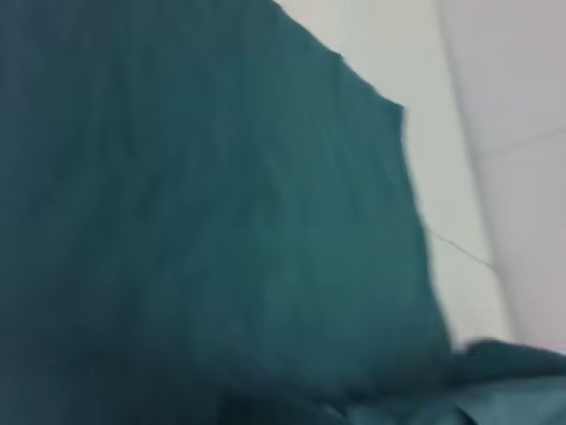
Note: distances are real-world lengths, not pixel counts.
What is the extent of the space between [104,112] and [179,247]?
8.9 cm

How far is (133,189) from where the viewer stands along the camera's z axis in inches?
12.27

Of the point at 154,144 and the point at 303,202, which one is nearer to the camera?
the point at 154,144

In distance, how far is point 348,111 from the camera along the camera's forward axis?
606 mm

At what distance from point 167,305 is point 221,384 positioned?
0.204 feet

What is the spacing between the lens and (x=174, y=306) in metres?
0.313

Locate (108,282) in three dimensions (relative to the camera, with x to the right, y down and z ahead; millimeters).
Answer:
(-87, 34, 278)

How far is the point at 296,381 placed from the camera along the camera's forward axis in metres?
0.392

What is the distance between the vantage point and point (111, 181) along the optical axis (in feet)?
0.984

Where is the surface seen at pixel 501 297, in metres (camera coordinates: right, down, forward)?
(0.353, 0.127, 0.854)

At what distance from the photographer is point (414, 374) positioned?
0.558 m

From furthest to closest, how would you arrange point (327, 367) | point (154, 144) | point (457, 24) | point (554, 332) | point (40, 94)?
point (457, 24) → point (554, 332) → point (327, 367) → point (154, 144) → point (40, 94)

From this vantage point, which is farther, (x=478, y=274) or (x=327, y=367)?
(x=478, y=274)

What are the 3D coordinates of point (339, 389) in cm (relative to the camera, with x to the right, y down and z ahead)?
(5.0, 14.0, 43.7)

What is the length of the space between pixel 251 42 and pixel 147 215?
22.3cm

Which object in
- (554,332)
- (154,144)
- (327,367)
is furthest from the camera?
(554,332)

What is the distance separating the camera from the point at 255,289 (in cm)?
38.1

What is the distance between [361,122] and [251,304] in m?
0.329

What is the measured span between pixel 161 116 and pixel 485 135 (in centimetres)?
72.3

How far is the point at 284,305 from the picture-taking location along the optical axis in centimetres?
40.4

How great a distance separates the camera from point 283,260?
16.53 inches

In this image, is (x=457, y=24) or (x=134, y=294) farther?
(x=457, y=24)

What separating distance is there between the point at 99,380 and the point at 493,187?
2.584 ft
